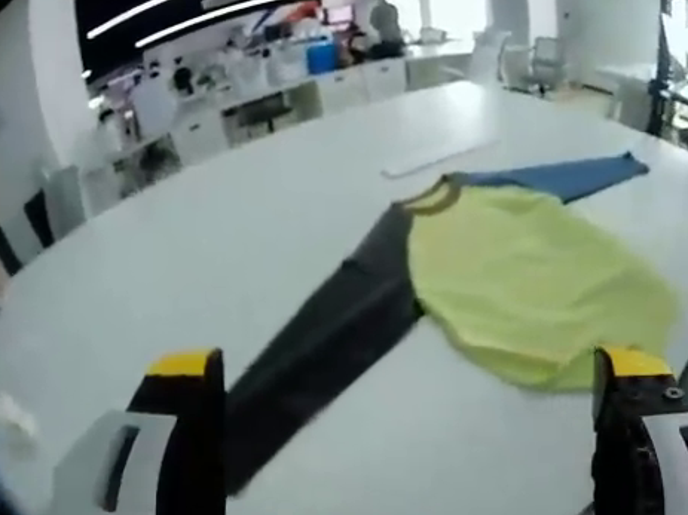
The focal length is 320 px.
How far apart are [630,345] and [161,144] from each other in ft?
17.721

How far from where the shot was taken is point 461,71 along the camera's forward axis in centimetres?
205.4

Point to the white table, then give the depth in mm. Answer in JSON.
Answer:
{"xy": [216, 227], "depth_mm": 603}

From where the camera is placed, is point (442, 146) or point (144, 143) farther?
point (144, 143)

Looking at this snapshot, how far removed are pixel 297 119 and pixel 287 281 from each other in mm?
2994

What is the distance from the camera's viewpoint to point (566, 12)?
2.900 metres

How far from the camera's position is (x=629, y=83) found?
1.257 meters

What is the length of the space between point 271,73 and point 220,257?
7.196 ft

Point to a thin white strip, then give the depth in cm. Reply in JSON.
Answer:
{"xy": [431, 153], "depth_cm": 64.8}

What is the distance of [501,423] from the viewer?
0.225 meters

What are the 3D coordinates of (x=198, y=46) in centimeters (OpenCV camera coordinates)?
(-395.0, -493.3, 595.3)

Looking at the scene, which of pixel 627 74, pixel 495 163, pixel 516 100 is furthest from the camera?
pixel 627 74

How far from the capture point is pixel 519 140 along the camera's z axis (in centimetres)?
62.9

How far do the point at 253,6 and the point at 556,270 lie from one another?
8734mm

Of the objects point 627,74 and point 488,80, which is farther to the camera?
point 488,80

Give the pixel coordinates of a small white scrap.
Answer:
[11, 417]

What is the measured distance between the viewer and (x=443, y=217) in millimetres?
461

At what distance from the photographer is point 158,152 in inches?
164.68

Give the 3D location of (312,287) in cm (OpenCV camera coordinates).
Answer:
(-4.2, 3.9, 41.8)

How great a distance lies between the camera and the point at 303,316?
14.94 inches
